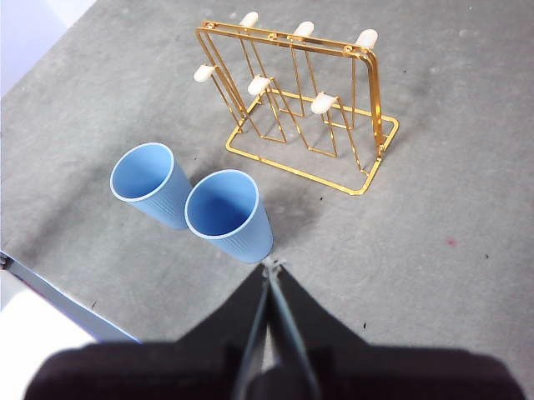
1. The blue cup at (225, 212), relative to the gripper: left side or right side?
Left
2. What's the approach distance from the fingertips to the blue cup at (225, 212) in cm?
Approx. 29.8 cm
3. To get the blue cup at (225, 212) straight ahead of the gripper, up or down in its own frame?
Down
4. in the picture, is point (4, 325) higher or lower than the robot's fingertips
Lower
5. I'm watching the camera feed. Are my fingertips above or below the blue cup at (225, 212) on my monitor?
Below
